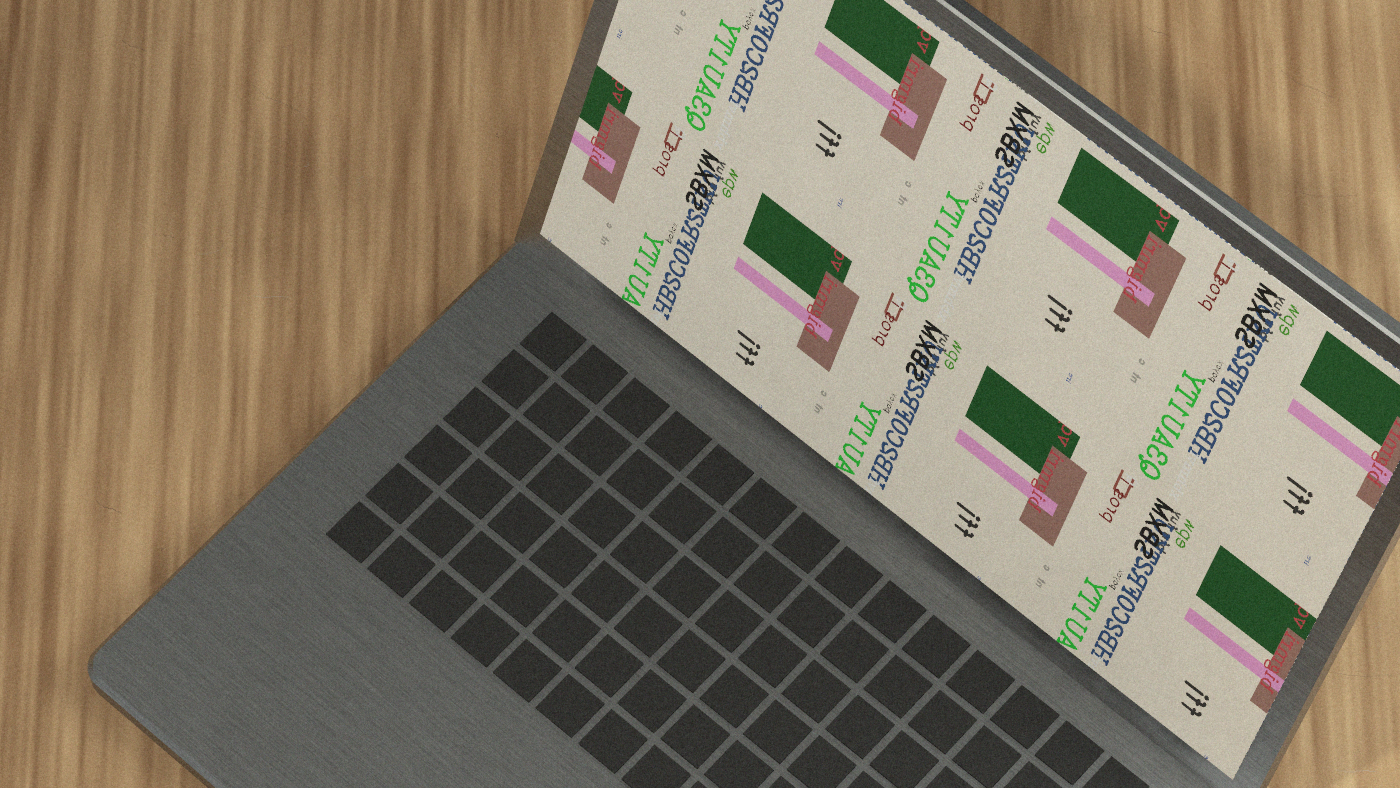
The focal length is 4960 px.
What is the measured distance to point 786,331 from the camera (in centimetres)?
163.5

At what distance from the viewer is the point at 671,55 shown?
5.295 feet

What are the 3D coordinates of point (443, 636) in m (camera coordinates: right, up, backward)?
(-0.084, -0.080, -1.633)

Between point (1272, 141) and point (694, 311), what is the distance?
0.721ft

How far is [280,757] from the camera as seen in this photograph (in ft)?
5.298

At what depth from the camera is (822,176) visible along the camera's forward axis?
159.4 centimetres

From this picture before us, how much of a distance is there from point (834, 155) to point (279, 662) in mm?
249

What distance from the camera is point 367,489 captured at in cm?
165.8

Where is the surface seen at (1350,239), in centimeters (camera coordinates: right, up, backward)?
(22.4, 5.3, -170.6)

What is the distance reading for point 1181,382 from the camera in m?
1.535

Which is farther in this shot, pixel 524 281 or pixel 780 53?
pixel 524 281

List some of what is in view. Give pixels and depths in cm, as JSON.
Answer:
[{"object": "laptop", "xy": [812, 454], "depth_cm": 165.3}]

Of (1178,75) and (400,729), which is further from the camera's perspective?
(1178,75)

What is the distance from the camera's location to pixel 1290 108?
1.730 meters

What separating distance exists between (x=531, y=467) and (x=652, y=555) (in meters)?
0.052

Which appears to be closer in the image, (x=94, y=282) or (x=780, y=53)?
(x=780, y=53)

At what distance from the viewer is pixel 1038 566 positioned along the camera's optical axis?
5.277 feet
